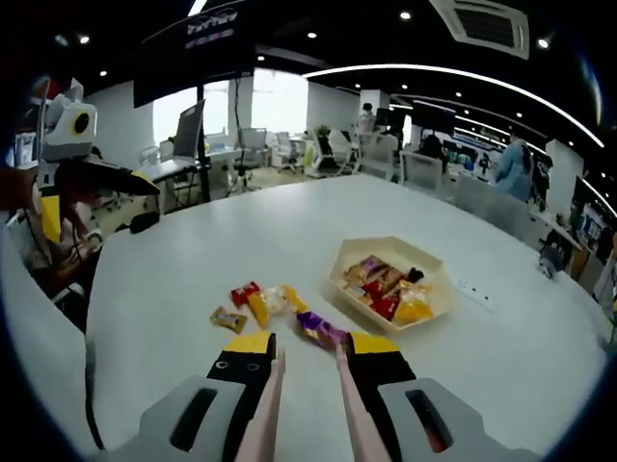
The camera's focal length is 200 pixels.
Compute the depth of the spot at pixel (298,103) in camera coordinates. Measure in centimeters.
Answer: about 470.9 centimeters
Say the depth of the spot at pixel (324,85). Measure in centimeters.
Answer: about 478.7 centimeters
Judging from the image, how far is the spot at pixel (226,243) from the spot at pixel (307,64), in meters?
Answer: about 5.628 meters
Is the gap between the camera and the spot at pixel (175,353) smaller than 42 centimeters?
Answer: yes
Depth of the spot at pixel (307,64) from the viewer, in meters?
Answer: about 3.795 meters
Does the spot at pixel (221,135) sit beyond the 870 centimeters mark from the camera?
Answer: no
